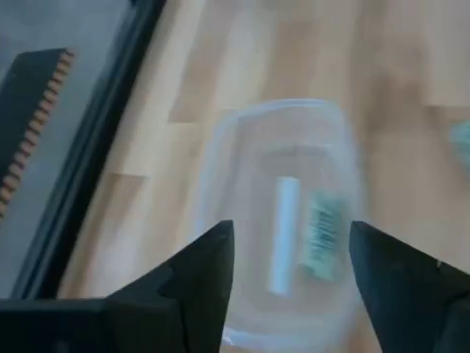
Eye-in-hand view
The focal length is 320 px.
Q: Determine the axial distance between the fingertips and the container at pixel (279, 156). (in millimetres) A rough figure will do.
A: about 139 mm
